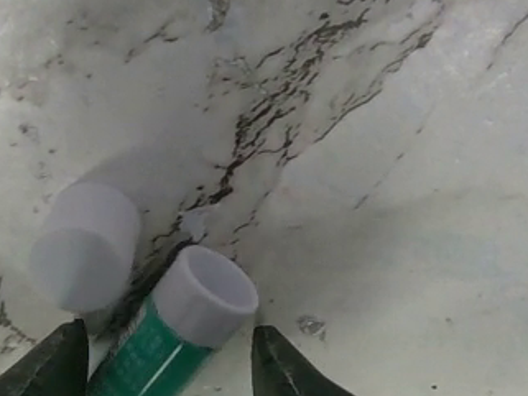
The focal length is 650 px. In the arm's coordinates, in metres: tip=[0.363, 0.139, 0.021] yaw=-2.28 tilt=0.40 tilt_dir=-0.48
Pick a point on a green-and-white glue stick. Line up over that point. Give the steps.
Green-and-white glue stick: pixel (198, 304)
Spot straight below the gripper: (169, 343)
Offset right in the picture: about 0.009 m
Offset up in the picture: about 0.019 m
Picture right, in the arm's axes = (cos(yaw), sin(yaw)) = (cos(-2.28), sin(-2.28)) = (-0.651, -0.759)
Picture up, in the arm's axes = (-sin(yaw), cos(yaw)) = (0.759, -0.651)
Move = offset right * picture right + offset up * picture up = 0.009 * (-0.651, -0.759) + 0.019 * (0.759, -0.651) = (0.009, -0.019) m
Target = tip + move = (0.363, 0.139) + (0.009, -0.019) = (0.372, 0.120) m
Distance to move = sqrt(0.009^2 + (-0.019)^2) = 0.021 m
Lined up before the move (within 0.02 m)? 0.021 >= 0.02, so no
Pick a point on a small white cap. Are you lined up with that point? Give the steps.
Small white cap: pixel (81, 258)
Spot straight below the gripper: (169, 343)
Offset right in the picture: about -0.013 m
Offset up in the picture: about 0.029 m
Picture right, in the arm's axes = (cos(yaw), sin(yaw)) = (cos(-2.28), sin(-2.28)) = (-0.651, -0.759)
Picture up, in the arm's axes = (-sin(yaw), cos(yaw)) = (0.759, -0.651)
Move = offset right * picture right + offset up * picture up = -0.013 * (-0.651, -0.759) + 0.029 * (0.759, -0.651) = (0.030, -0.009) m
Target = tip + move = (0.363, 0.139) + (0.030, -0.009) = (0.393, 0.130) m
Distance to move = sqrt(0.030^2 + (-0.009)^2) = 0.031 m
Lined up (within 0.02 m)? 0.031 >= 0.02, so no
